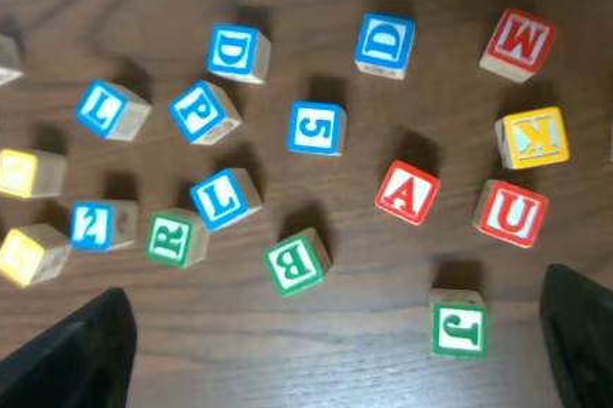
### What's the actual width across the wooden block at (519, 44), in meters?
Something like 0.031 m.

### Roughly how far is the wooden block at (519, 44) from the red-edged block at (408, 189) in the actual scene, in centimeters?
Estimated: 10.3 cm.

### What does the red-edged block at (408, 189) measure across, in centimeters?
2.9 cm

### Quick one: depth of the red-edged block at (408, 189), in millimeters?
Somewhere near 268 mm.

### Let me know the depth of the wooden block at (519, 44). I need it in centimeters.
Its depth is about 26.1 cm.

